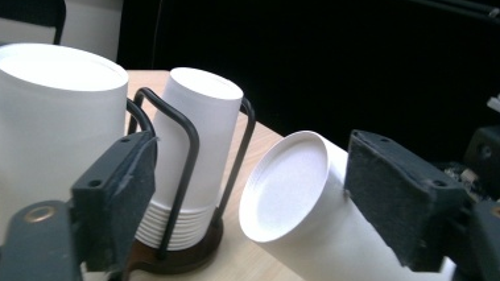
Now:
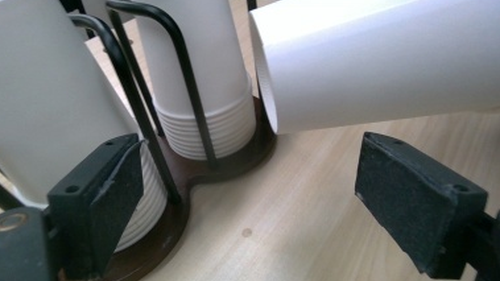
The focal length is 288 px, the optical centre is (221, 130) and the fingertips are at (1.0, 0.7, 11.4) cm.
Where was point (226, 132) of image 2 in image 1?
[185, 230]
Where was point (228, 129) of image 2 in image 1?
[188, 228]
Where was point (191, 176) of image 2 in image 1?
[137, 260]
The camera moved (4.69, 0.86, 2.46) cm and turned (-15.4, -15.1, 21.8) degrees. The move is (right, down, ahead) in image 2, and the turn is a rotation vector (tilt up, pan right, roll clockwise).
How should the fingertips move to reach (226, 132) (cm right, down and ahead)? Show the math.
Match in image 1: (185, 230)
Lens distortion: small
Corrected for the turn = (185, 230) rotated by (15.4, 15.1, -21.8) degrees = (284, 143)
Parallax in x = 284 - 226 = 58 px
Pixels from centre = 284 - 221 = 63 px
Depth = (focal length × move right - pixels from centre × move ahead) / parallax = (288 × 4.69 - 63 × 2.46) / 58 = (1350.72 - 154.98) / 58 = 1195.74 / 58 = 20.6 cm
Right of the camera = (x - centre x) × depth / focal length = (226 - 221) × 20.6 / 288 = 0.4 cm
Down from the camera = (y - centre y) × depth / focal length = (132 - 130) × 20.6 / 288 = 0.1 cm
From the fingertips = (right, down, depth) - fingertips = (0.4, 0.1, 20.6) - (1.0, 0.7, 11.4) = (-0.6, -0.6, 9.2) cm
Between the fingers? no
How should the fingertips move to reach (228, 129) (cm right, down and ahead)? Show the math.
Match in image 1: (188, 228)
Lens distortion: small
Corrected for the turn = (188, 228) rotated by (15.4, 15.1, -21.8) degrees = (286, 140)
Parallax in x = 286 - 228 = 58 px
Pixels from centre = 286 - 221 = 65 px
Depth = (focal length × move right - pixels from centre × move ahead) / parallax = (288 × 4.69 - 65 × 2.46) / 58 = (1350.72 - 159.9) / 58 = 1190.82 / 58 = 20.5 cm
Right of the camera = (x - centre x) × depth / focal length = (228 - 221) × 20.5 / 288 = 0.5 cm
Down from the camera = (y - centre y) × depth / focal length = (129 - 130) × 20.5 / 288 = -0.1 cm
From the fingertips = (right, down, depth) - fingertips = (0.5, -0.1, 20.5) - (1.0, 0.7, 11.4) = (-0.5, -0.8, 9.1) cm
Between the fingers? no
